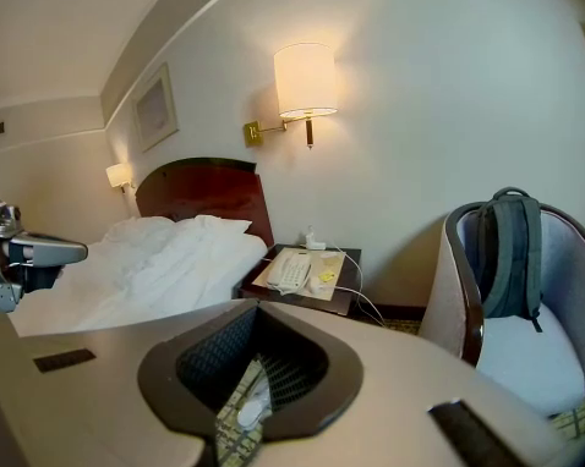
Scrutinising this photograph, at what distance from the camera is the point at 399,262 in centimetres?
95.2

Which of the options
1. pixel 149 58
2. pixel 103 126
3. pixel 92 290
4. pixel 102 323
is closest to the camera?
pixel 102 323

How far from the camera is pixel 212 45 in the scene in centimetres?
72.3

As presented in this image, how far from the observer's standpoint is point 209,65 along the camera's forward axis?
793 millimetres

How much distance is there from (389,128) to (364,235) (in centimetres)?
52.2

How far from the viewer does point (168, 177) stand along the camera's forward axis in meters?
1.368

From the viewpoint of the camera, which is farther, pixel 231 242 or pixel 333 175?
pixel 231 242

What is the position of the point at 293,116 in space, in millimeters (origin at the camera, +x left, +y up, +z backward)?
(-20, 519, -731)

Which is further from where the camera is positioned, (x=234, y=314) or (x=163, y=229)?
(x=163, y=229)

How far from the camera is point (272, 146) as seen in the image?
92.4 cm

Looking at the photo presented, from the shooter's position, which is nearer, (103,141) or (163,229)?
(163,229)

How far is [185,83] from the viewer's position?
90.2 centimetres

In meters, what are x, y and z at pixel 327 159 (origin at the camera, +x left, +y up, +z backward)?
(-0.179, 0.354, -0.860)

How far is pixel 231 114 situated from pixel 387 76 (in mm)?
841

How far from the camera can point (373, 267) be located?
40.18 inches

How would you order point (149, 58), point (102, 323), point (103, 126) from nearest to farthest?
point (102, 323) → point (149, 58) → point (103, 126)

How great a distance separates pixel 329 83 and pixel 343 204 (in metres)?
0.557

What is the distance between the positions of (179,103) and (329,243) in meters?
1.459

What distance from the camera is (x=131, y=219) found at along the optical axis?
152.4 centimetres

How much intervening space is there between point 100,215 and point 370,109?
3.460 metres

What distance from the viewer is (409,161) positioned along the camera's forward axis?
0.732 m

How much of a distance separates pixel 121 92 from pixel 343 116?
2.526 meters

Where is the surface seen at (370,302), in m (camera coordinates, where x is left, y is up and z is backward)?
(-0.479, -0.423, -1.111)
